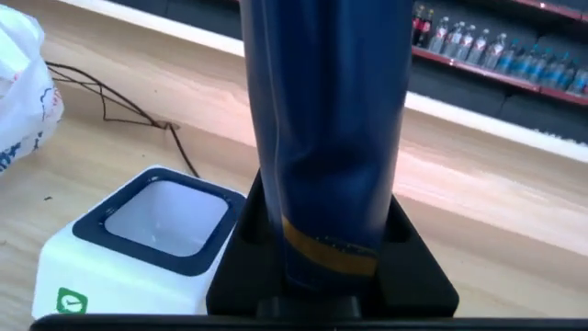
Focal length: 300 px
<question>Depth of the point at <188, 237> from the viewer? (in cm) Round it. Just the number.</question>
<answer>19</answer>
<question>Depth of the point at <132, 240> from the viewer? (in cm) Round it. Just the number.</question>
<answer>18</answer>
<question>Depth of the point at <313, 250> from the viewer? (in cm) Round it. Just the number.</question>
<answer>6</answer>
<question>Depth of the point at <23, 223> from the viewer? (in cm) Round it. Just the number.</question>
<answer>25</answer>
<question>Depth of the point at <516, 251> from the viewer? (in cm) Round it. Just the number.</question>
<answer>43</answer>
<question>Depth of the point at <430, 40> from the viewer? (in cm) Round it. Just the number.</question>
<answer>152</answer>
